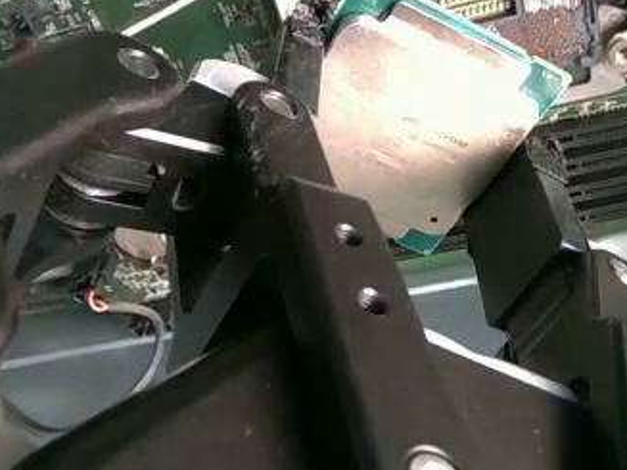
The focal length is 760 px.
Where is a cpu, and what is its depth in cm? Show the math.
Position in the image: (430, 85)
Opposite edges: (324, 37), (496, 171)
Size in pixels = sqrt((496 - 324)^2 + (171 - 37)^2) = 218 px
Real size ≈ 4.3 cm
Distance = focal length * real size / size in pixels = 760 * 4.3 / 218 = 15.0 cm
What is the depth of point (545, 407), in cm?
8.8
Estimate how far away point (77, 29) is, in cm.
20.1
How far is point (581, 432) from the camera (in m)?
0.088
